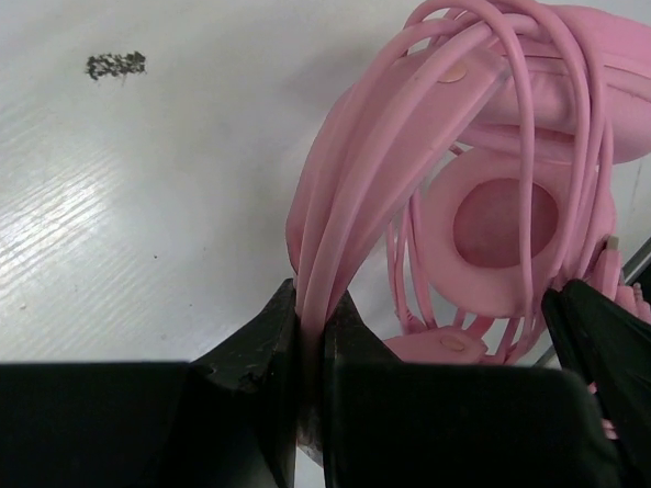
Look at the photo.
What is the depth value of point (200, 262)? Approximately 259 mm.
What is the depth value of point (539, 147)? Approximately 163 mm.
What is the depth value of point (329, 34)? Approximately 264 mm.
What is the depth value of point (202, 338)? Approximately 268 mm.
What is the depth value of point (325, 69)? Approximately 267 mm.
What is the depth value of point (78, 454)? Approximately 30 mm.
